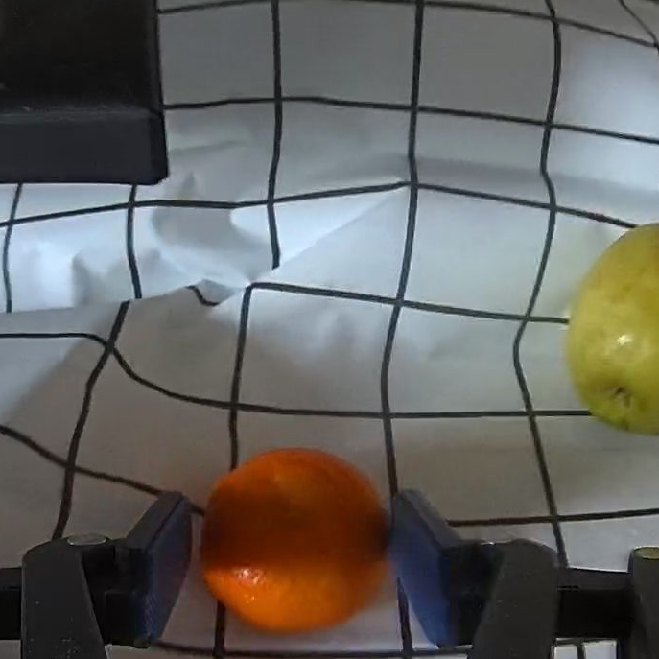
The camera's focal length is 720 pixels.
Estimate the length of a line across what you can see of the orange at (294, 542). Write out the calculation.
Actual span ≈ 3.6 cm
Edge pixels: (294, 449), (294, 630)
Span in the image = 630 − 449 = 181 px
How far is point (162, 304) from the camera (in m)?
0.22
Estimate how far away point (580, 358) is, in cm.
20.1
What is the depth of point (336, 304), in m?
0.23
